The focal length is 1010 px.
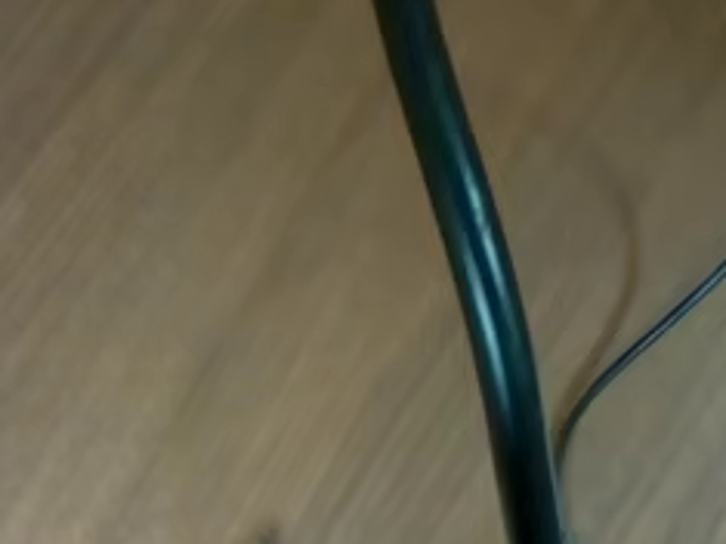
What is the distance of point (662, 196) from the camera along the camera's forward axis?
32.7 centimetres

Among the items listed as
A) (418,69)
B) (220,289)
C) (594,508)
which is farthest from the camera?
(220,289)

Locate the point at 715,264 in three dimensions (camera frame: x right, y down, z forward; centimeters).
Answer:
(11.7, -0.3, 32.0)

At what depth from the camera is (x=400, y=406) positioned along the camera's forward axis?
1.055ft

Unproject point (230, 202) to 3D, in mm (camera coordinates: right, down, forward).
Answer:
(-41, -22, 340)

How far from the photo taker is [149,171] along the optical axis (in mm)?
345

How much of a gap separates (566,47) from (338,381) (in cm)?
13.7

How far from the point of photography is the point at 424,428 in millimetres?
320

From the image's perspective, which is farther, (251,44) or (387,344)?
(251,44)

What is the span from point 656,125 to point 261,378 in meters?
0.155

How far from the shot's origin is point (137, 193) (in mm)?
344

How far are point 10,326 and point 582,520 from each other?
7.46 inches

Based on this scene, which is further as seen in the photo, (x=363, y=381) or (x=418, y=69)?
(x=363, y=381)

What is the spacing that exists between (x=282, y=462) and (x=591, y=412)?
98 mm

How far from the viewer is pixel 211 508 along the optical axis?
12.66 inches

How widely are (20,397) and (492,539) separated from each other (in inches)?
6.03

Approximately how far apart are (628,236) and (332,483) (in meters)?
0.125

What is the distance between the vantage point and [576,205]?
32.9cm

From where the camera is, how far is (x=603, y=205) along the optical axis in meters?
0.328

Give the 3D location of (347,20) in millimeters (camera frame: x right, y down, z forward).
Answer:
(-4, -85, 349)

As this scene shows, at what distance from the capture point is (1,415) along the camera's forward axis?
0.334 meters

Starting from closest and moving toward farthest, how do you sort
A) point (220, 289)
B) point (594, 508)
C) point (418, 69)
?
point (418, 69) < point (594, 508) < point (220, 289)
